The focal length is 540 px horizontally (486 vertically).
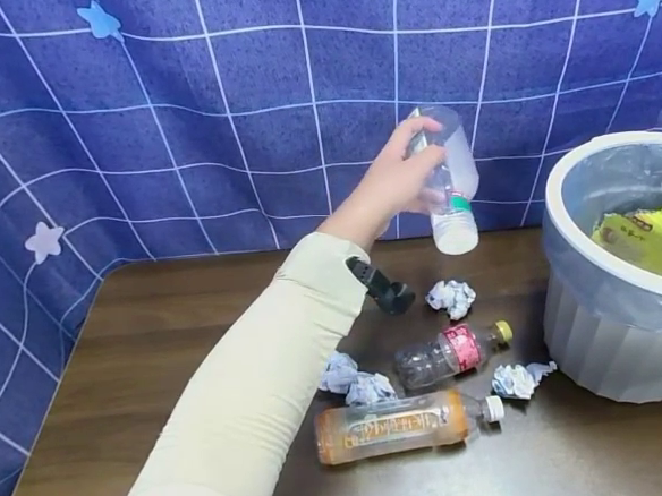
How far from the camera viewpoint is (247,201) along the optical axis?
0.84m

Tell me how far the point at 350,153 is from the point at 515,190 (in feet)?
0.81

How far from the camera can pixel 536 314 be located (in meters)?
0.76

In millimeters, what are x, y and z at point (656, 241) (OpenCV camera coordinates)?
(387, -7, 602)

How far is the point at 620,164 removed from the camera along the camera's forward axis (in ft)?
1.96

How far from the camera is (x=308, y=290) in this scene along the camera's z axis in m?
0.44

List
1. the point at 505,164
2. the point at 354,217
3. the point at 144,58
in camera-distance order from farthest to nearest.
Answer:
the point at 505,164, the point at 144,58, the point at 354,217

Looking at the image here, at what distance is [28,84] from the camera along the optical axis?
68.5 cm

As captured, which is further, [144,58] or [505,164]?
[505,164]

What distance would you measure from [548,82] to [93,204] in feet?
2.23

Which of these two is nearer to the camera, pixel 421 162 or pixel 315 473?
pixel 421 162

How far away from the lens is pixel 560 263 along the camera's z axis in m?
0.53

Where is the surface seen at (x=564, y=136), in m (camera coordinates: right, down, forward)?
(0.325, -0.172, 0.707)

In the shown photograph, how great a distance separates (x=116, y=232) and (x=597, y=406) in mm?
762

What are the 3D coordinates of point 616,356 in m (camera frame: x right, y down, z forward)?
(0.311, 0.132, 0.568)

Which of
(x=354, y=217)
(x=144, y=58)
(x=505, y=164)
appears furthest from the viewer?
(x=505, y=164)

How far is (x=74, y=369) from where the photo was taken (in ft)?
2.73

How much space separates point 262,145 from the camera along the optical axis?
70.9 cm

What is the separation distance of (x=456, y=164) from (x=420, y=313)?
28.8cm

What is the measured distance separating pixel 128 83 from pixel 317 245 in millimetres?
386

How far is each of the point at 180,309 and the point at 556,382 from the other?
0.58 metres

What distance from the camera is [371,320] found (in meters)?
0.75

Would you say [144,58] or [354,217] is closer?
[354,217]
